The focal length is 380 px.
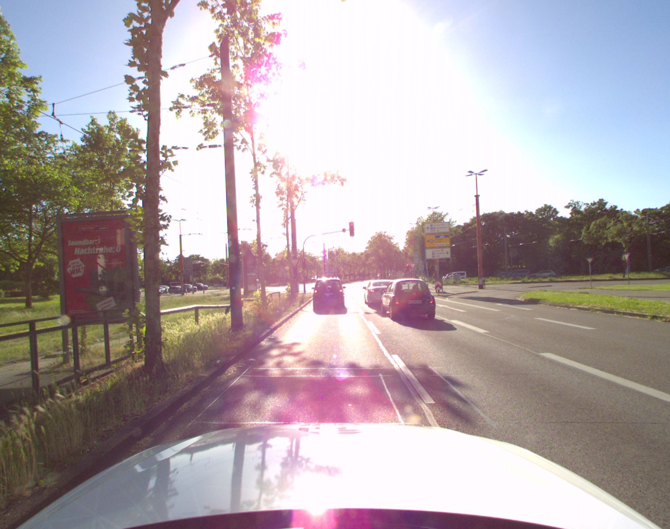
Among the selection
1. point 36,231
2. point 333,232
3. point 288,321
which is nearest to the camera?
point 288,321

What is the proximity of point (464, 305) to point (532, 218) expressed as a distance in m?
65.6

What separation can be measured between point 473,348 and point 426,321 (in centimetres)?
504

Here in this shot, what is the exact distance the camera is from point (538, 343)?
27.8 ft

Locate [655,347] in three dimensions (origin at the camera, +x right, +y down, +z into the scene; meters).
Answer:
(6.49, 1.67, 7.77)

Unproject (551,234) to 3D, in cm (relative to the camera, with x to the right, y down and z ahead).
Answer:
(4096, -562, 7319)

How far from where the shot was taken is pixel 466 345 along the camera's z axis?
8.50m

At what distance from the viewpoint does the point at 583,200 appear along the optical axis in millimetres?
76138

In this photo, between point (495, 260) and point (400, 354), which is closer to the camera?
point (400, 354)

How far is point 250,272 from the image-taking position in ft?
137

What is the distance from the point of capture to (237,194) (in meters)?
10.6

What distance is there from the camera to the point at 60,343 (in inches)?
366

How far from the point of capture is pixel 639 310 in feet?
43.3

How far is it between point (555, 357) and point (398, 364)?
119 inches

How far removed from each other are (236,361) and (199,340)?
0.89 meters

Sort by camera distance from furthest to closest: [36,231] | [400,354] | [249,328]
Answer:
[36,231] → [249,328] → [400,354]

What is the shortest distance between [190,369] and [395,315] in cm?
945

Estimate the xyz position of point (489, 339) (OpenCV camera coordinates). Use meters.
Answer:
(3.74, 1.80, 9.20)

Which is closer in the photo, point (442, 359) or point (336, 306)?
point (442, 359)

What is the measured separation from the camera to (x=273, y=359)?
7.26m

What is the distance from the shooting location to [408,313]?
14.6 m

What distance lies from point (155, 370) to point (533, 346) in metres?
7.48

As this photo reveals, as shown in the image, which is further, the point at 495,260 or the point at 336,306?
the point at 495,260
